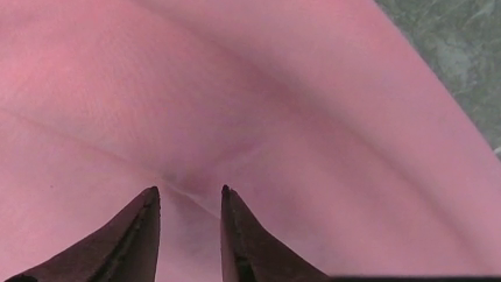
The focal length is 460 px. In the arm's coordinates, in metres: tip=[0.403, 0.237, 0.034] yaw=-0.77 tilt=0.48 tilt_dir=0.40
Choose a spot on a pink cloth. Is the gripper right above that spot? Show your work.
Pink cloth: pixel (57, 40)
Spot straight below the gripper: (181, 176)
Error right in the image ≈ -0.035 m
Error up in the image ≈ 0.051 m
Image right, in the arm's axes = (cos(yaw), sin(yaw)) = (cos(-0.77), sin(-0.77)) = (0.718, -0.696)
Image up, in the arm's axes = (-sin(yaw), cos(yaw)) = (0.696, 0.718)
Move = error right × image right + error up × image up = -0.035 × (0.718, -0.696) + 0.051 × (0.696, 0.718) = (0.010, 0.061) m
Goal = tip + move = (0.403, 0.237) + (0.010, 0.061) = (0.413, 0.298) m
Length of the move = √(0.010² + 0.061²) = 0.062 m
Lined up (within 0.02 m)? 0.062 ≥ 0.02, so no
